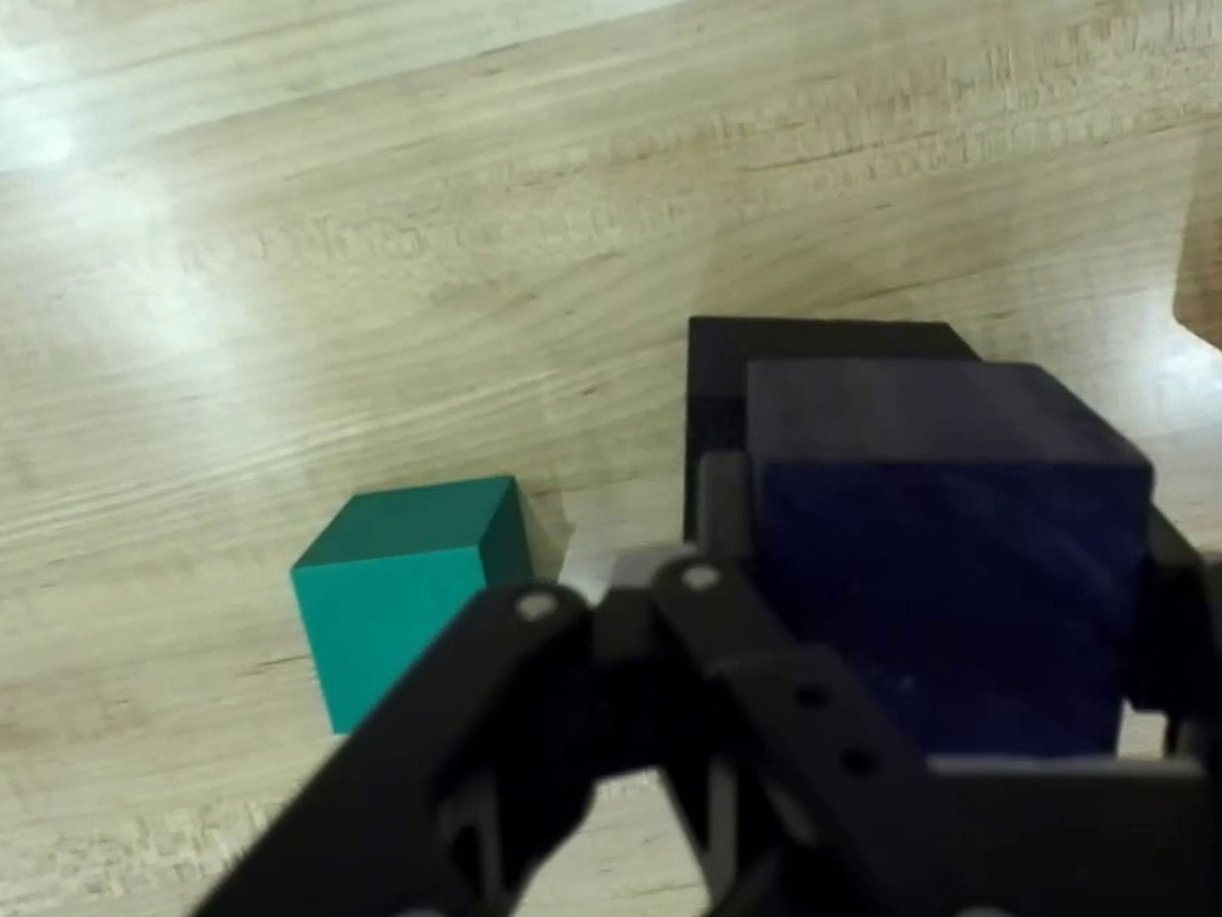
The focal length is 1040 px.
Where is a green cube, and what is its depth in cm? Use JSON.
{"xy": [391, 607], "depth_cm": 23.8}
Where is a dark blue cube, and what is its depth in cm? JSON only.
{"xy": [950, 607], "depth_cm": 13.6}
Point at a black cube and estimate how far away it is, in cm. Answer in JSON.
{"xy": [810, 339], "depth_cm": 24.9}
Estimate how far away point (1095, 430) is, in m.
0.146
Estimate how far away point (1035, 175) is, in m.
0.254
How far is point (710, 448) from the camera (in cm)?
19.0
